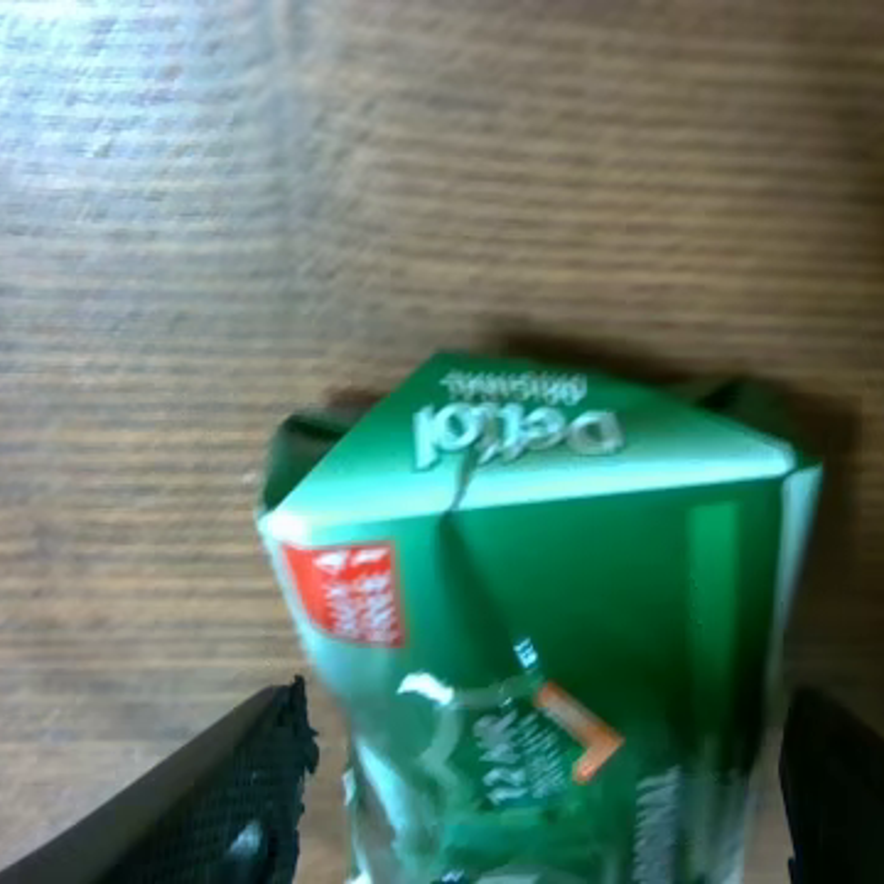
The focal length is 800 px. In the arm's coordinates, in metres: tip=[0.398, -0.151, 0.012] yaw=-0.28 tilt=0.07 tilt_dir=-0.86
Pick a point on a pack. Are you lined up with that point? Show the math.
Pack: at (548, 590)
Spot straight below the gripper: (541, 725)
Offset right in the image ≈ 0.000 m
Offset up in the image ≈ 0.024 m
Image right, in the arm's axes = (cos(yaw), sin(yaw)) = (cos(-0.28), sin(-0.28)) = (0.961, -0.276)
Image up, in the arm's axes = (-sin(yaw), cos(yaw)) = (0.276, 0.961)
Move = offset right × image right + offset up × image up = 0.000 × (0.961, -0.276) + 0.024 × (0.276, 0.961) = (0.007, 0.023) m
Goal = tip + move = (0.398, -0.151) + (0.007, 0.023) = (0.405, -0.128) m
Length of the move = √(0.007² + 0.023²) = 0.024 m
Lined up (within 0.02 m)? 0.024 ≥ 0.02, so no
